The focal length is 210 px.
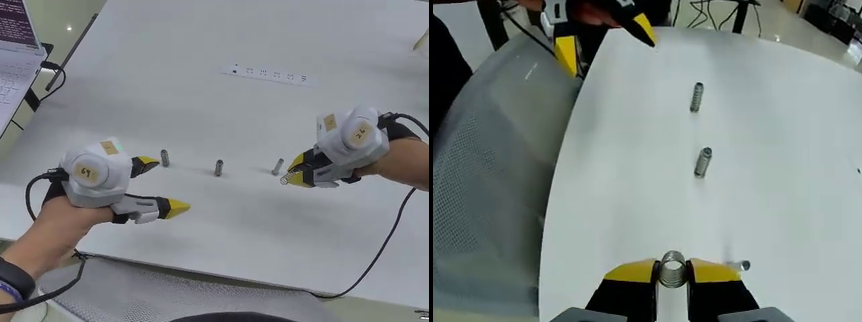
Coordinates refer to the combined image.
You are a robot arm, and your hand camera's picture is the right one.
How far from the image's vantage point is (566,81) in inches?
15.34

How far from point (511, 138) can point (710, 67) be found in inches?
16.72

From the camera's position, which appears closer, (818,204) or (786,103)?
(818,204)

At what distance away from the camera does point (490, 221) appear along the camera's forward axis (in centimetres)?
24.6

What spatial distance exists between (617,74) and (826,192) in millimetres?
463

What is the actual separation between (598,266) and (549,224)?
9.1 centimetres

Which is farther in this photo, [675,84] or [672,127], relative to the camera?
[675,84]

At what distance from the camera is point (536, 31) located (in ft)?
1.006

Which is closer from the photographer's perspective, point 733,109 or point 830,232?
point 830,232

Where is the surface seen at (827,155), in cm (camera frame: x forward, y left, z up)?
(30.3, -34.3, 1.4)

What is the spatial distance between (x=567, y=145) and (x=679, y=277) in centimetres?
28.3

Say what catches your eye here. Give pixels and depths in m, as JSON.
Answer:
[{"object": "bare pin", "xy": [741, 265], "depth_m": 0.180}, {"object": "spring", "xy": [672, 270], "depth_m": 0.111}]

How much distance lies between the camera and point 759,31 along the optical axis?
83.70 inches

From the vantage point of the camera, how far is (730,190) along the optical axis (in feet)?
0.921

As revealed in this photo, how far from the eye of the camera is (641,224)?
26.2cm

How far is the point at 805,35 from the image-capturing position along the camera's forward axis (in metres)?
2.325

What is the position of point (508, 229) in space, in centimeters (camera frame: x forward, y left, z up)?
(26.5, 21.7, -10.2)

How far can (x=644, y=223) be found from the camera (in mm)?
263
